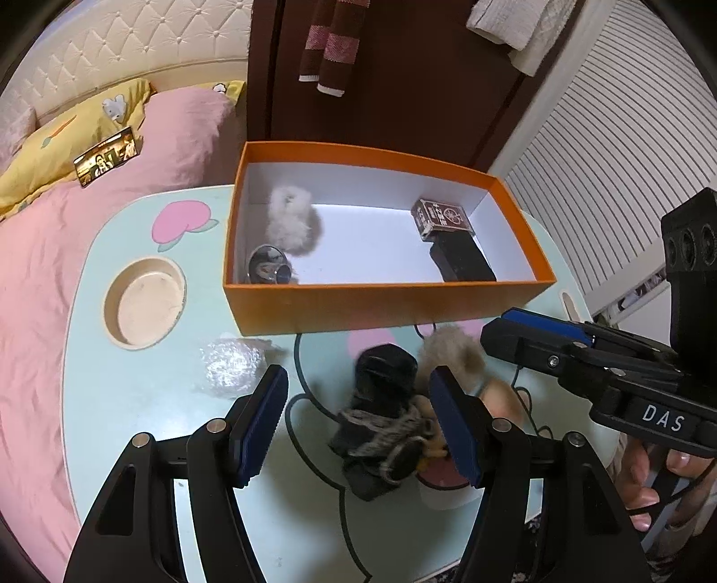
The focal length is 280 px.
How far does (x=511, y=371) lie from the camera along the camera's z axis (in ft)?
0.687

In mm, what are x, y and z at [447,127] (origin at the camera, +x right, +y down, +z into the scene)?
(272, -512, 670)

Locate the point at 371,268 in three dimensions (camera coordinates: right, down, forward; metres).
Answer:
(0.013, -0.025, 0.221)

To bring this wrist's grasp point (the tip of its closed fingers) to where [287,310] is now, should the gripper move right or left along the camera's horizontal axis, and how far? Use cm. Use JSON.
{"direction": "left", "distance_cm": 3.7}

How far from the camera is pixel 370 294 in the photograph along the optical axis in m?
0.144

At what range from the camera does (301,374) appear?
171 mm

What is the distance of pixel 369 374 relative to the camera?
131mm

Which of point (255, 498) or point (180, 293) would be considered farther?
point (180, 293)

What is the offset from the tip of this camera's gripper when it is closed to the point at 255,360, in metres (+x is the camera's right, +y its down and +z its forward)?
(-0.053, -0.003, 0.007)

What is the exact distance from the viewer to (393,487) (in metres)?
0.122

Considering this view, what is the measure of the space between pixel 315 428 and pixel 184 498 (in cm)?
10.1

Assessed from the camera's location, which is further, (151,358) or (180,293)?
(180,293)

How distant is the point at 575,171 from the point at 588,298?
0.324 m

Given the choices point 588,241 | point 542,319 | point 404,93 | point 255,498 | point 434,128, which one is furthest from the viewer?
point 434,128

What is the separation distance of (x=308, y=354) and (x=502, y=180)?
0.888 m

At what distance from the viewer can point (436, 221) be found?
24.0 centimetres

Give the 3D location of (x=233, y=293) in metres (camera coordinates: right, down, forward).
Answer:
(-0.057, -0.003, 0.120)

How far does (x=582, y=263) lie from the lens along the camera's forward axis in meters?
0.485

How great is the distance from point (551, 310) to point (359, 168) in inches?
10.23

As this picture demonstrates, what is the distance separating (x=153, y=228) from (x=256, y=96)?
1.965 ft

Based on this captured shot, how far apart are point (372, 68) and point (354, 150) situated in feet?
1.839

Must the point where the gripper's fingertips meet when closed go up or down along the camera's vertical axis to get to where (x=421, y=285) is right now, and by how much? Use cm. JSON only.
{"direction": "up", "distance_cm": 4.2}

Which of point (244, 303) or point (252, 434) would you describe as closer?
point (252, 434)

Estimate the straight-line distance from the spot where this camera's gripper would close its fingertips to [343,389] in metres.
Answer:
0.048

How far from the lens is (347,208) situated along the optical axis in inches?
9.79

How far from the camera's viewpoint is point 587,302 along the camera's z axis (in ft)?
1.524

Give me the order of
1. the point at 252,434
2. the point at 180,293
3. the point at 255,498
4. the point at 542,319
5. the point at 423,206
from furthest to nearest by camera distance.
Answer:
the point at 423,206, the point at 180,293, the point at 542,319, the point at 255,498, the point at 252,434
